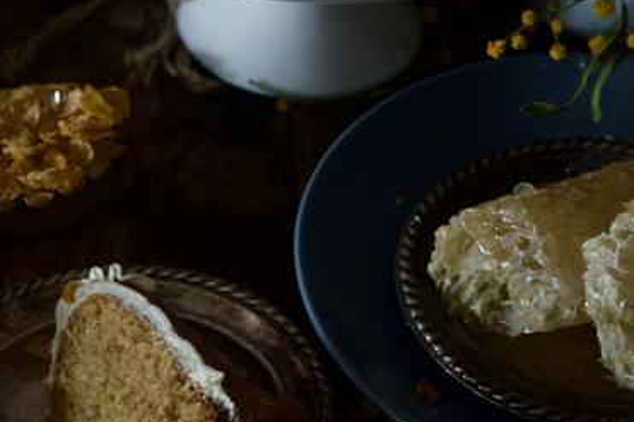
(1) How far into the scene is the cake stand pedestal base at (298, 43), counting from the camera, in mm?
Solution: About 1211 millimeters
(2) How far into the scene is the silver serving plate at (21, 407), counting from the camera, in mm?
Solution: About 1002 millimeters
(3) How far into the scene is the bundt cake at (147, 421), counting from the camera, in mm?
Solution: About 969 millimeters
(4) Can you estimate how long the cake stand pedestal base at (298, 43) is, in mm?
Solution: About 117 millimeters
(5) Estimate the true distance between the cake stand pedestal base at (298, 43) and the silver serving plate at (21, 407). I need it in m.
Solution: About 0.282 meters
